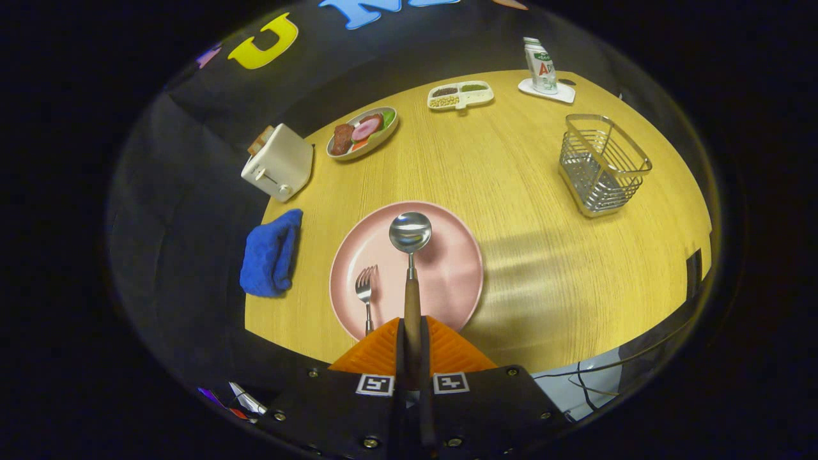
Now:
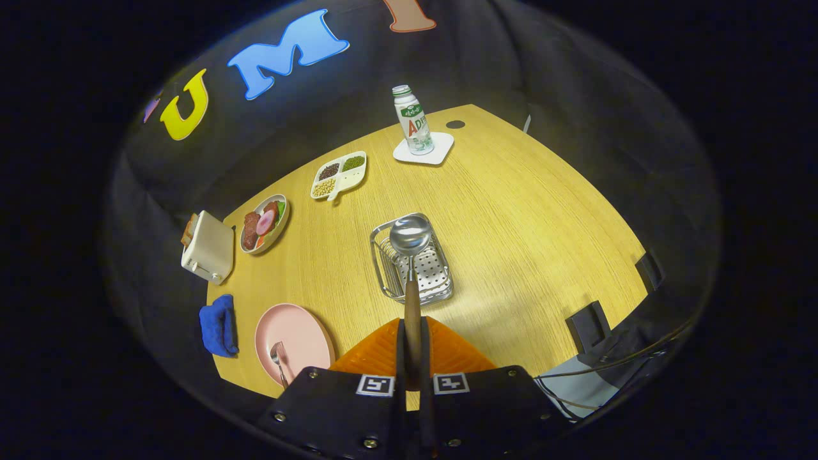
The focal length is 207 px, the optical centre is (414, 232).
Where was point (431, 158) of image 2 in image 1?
[559, 97]
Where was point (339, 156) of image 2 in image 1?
[455, 82]
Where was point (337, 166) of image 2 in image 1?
[455, 89]
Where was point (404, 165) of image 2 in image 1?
[533, 97]
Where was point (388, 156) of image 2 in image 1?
[512, 88]
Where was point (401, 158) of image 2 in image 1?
[528, 91]
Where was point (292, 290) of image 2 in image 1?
[407, 193]
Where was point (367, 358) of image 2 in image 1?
on the gripper
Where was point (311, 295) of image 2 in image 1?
[441, 198]
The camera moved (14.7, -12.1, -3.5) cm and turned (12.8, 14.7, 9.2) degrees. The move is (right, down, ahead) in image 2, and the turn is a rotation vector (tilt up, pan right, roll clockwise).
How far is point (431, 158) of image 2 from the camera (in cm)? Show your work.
Match in image 1: (559, 97)
Lens distortion: too large to triangulate
Depth by eye ≈ 44.3 cm
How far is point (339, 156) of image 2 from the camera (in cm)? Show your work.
Match in image 1: (455, 82)
Lens distortion: too large to triangulate
Depth by eye ≈ 57.7 cm
